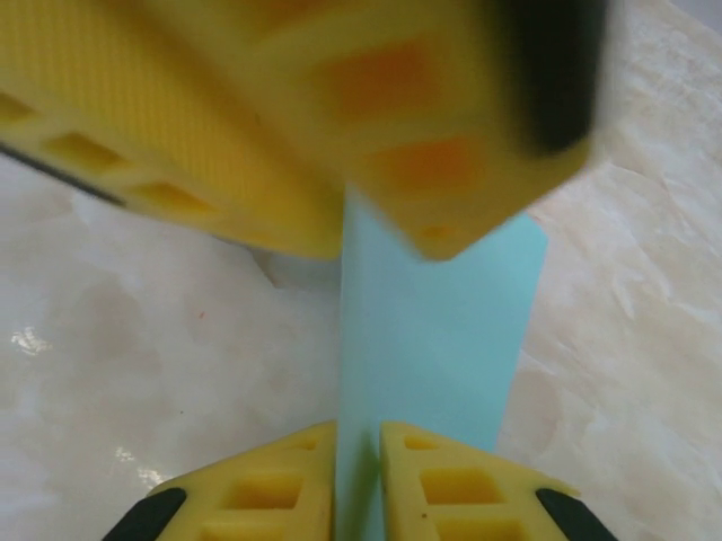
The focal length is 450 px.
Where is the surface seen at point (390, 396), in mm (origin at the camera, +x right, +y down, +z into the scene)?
(9, 35, 130)

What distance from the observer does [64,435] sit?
0.099 meters

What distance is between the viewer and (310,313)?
0.436 feet

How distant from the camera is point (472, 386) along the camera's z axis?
0.457 ft

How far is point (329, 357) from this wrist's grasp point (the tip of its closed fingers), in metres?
0.037

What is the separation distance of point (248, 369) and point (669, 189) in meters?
0.231

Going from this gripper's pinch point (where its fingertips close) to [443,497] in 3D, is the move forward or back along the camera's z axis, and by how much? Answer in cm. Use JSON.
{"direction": "back", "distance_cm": 2.2}

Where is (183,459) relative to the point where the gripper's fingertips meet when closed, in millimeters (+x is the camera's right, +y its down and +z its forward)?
(-43, 8, 11)

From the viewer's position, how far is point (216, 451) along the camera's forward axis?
107 millimetres

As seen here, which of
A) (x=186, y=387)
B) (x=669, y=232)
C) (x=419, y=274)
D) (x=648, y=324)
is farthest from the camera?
(x=669, y=232)

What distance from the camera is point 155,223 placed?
0.132 metres

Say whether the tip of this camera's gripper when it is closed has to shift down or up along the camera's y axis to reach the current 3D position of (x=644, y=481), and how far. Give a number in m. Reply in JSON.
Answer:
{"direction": "down", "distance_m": 0.030}

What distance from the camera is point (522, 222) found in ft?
0.594

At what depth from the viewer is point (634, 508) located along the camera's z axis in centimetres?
13.3

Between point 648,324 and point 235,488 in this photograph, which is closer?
point 235,488

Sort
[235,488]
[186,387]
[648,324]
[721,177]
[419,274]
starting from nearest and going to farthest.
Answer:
[235,488]
[186,387]
[419,274]
[648,324]
[721,177]

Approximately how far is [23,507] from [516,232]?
17.0 centimetres

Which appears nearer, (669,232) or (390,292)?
(390,292)

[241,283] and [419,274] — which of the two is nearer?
[241,283]

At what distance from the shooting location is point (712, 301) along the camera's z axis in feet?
0.636

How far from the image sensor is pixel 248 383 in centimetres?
11.7

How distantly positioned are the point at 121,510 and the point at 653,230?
23.1cm

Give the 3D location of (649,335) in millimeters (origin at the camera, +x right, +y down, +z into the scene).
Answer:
(112, 24, 172)

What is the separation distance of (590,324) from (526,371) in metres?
0.039

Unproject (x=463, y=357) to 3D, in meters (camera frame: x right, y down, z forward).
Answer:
(0.033, 0.027, 0.144)

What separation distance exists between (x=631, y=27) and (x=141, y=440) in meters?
0.399

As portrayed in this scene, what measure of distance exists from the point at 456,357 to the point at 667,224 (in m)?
0.146
